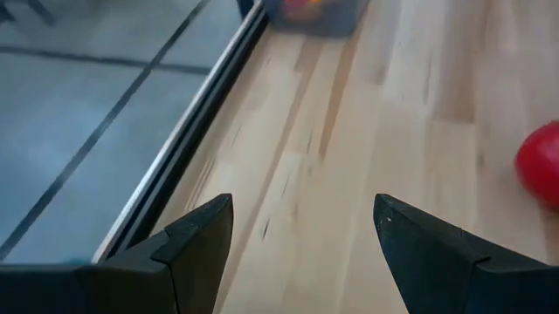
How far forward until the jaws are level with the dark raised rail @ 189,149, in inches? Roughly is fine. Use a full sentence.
Projected onto the approach axis, the distance from the fingertips to the dark raised rail @ 189,149 comes to 8 in.
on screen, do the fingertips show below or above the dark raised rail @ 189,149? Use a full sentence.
The fingertips appear below the dark raised rail @ 189,149 in the image.
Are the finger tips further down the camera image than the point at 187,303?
No.
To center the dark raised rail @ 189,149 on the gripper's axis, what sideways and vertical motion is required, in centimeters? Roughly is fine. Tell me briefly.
Go 11 cm to the left and 4 cm down.
